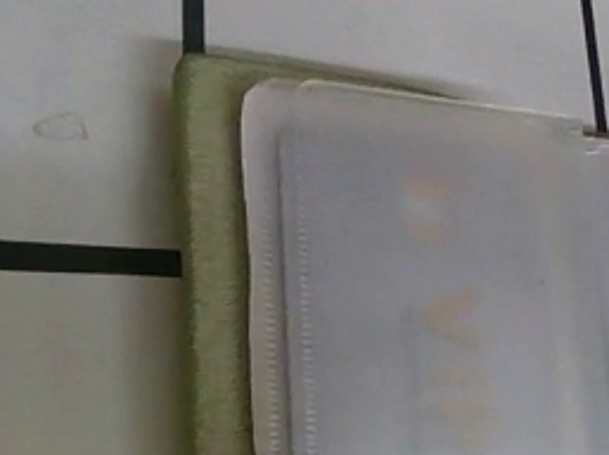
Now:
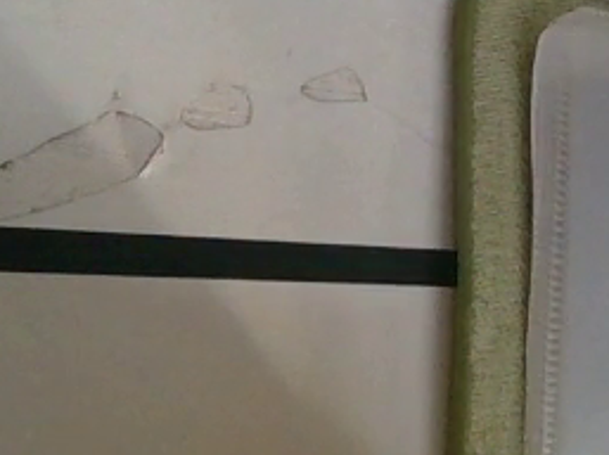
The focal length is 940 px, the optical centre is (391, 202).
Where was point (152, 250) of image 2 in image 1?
out of view
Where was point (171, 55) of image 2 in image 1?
out of view
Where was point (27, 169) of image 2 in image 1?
out of view
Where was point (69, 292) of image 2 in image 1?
out of view
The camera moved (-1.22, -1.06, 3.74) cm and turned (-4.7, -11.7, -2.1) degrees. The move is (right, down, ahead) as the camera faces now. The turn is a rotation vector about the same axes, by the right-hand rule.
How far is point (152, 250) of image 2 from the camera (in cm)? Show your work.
Same point in image 1: out of view, so can't triangulate
Depth ≈ 8.8 cm
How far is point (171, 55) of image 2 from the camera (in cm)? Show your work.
Same point in image 1: out of view, so can't triangulate
Depth ≈ 9.1 cm
